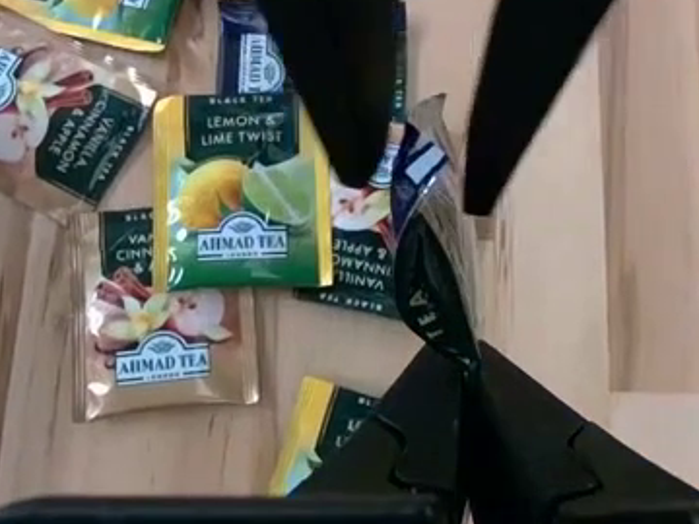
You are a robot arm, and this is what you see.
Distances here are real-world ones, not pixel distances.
The spot at pixel <105, 84> to the spot at pixel <439, 311>, how far?
It's about 21.6 centimeters.
What depth would a depth sensor at the camera report for the tea bag near <432, 297>?
The depth is 8.5 centimeters.
Camera-wise, the spot at pixel <346, 466> or the spot at pixel <498, 338>, which is closer?
The spot at pixel <346, 466> is in front.
How far from the camera would you say the spot at pixel <439, 311> is?
About 8.6 centimeters.
I need the actual distance from the spot at pixel <385, 218> to the tea bag near <432, 297>, not the on-screen one.
Around 15.2 centimeters, point to point.
What's the camera's distance to the spot at pixel <385, 218>?
Close to 23.5 centimeters.
need distance the spot at pixel <498, 338> to the spot at pixel <98, 253>
Straight line: 15.2 centimeters.
